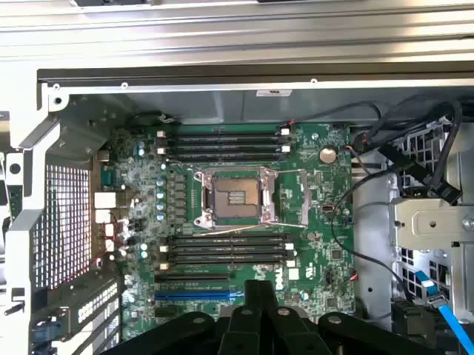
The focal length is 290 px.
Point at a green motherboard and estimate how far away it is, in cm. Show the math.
Location: (201, 200)
Opposite edges: (127, 233), (331, 213)
Size in pixels = sqrt((331 - 127)^2 + (233 - 213)^2) = 205 px
True size: about 25.2 cm
Depth = focal length * true size / size in pixels = 290 * 25.2 / 205 = 35.6 cm
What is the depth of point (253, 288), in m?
0.13
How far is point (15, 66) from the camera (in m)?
0.38
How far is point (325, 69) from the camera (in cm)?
21.3
